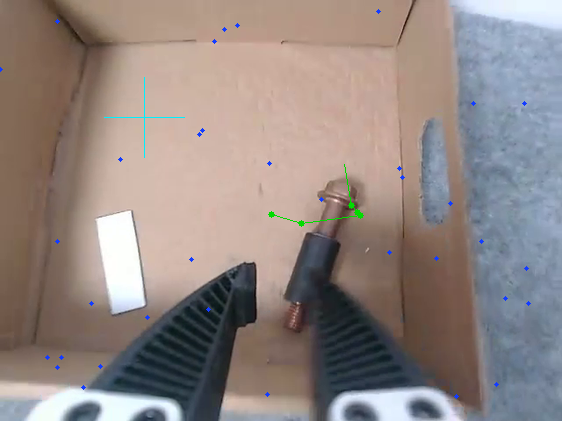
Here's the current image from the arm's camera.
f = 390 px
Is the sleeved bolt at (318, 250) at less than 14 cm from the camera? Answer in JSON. {"value": false}
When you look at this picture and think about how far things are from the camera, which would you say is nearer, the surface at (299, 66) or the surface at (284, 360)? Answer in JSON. {"value": "surface at (284, 360)"}
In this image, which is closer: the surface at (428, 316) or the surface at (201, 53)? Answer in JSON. {"value": "surface at (428, 316)"}
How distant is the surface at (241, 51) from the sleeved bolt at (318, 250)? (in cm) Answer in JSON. {"value_cm": 12.4}
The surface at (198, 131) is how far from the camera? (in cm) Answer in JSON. {"value_cm": 21.6}
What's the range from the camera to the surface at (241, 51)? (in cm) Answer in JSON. {"value_cm": 22.7}
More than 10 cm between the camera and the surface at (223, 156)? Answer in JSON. {"value": true}
